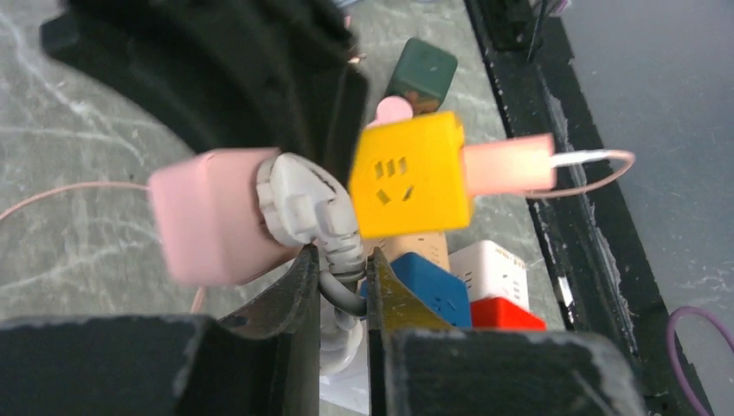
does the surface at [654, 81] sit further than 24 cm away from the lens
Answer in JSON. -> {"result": true}
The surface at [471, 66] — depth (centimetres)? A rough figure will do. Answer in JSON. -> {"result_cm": 45}
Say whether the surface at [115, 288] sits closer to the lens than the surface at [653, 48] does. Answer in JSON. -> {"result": true}
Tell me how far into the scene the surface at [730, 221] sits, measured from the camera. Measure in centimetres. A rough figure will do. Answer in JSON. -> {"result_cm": 46}
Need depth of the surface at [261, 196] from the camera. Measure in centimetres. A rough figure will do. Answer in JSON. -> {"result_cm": 12}
